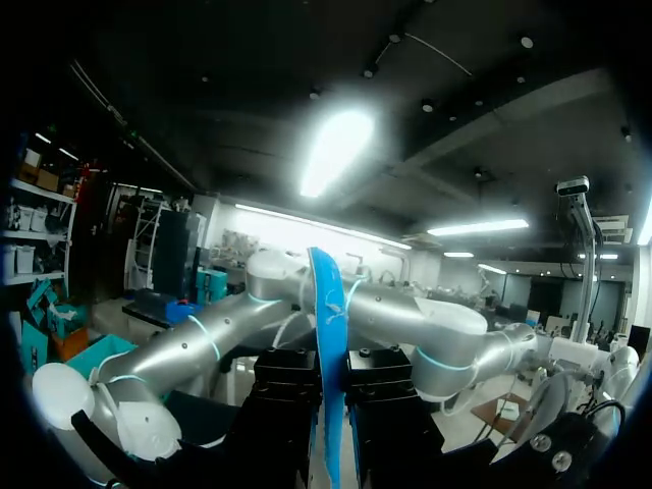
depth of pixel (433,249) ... 6.13 m
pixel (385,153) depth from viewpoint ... 2.84 m
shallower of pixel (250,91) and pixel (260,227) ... pixel (250,91)
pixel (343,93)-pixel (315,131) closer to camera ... pixel (343,93)
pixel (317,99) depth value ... 2.15 m
